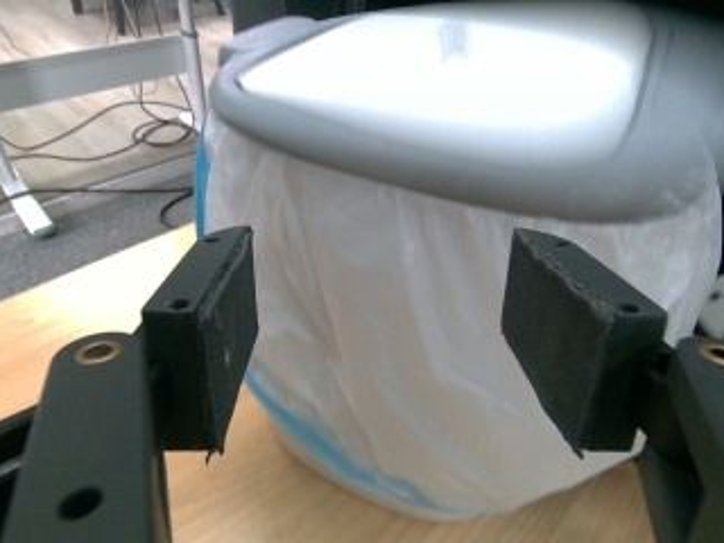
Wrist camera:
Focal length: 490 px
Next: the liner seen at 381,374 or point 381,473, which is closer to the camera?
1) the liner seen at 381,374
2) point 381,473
1
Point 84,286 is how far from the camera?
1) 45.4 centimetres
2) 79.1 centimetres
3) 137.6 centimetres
1
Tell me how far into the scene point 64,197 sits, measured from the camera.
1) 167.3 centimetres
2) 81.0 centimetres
1
